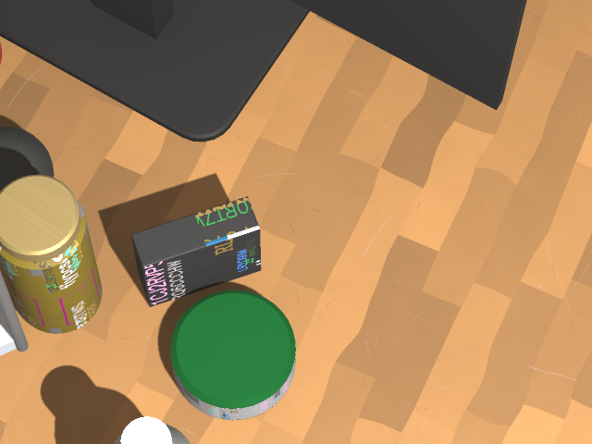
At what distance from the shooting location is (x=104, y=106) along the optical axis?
136.9 cm

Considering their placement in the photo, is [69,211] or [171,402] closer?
[69,211]

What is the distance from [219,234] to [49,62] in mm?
225

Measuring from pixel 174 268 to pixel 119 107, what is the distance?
16.6 centimetres

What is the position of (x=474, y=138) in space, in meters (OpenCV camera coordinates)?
(0.130, -0.061, 1.361)

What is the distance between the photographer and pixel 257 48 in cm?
137.7

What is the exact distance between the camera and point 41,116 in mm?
1365

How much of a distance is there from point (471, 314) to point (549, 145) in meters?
0.145

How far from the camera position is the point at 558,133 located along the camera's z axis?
1.363 metres

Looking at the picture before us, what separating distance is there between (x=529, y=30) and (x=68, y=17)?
0.344m

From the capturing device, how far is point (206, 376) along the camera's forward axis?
1.252m

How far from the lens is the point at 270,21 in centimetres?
138.6

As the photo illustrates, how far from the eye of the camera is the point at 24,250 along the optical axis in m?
1.165

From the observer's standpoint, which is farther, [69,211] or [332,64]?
[332,64]

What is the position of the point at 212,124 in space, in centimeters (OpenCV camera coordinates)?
(-6.1, -7.1, 135.3)

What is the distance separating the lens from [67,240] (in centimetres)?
117.1

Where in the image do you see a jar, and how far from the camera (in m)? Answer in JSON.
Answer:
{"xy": [48, 254], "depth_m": 1.169}

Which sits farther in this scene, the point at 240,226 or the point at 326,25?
the point at 326,25
